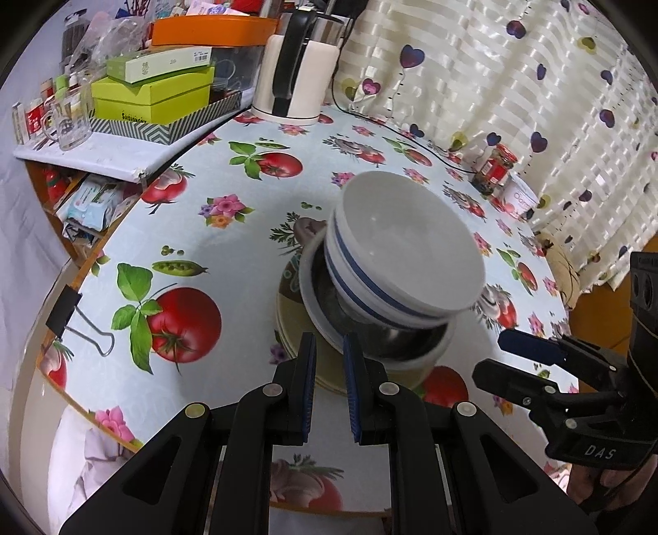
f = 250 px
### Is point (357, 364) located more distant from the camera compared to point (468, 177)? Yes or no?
no

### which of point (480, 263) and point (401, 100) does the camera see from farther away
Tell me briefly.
Point (401, 100) is deeper.

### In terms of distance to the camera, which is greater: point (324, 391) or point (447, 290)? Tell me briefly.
Point (324, 391) is more distant.

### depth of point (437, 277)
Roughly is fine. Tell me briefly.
Roughly 0.15 m from the viewpoint.

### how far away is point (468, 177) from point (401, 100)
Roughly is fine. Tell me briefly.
Close to 0.27 m.

